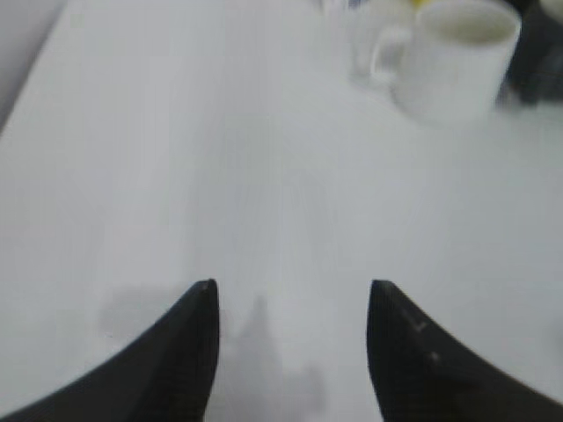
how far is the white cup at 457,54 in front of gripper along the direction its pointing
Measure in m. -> ~0.252 meters
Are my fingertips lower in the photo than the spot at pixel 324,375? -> no
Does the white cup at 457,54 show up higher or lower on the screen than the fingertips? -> higher
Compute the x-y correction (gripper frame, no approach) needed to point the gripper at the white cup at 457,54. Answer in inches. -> 5.2 inches right, then 2.1 inches up
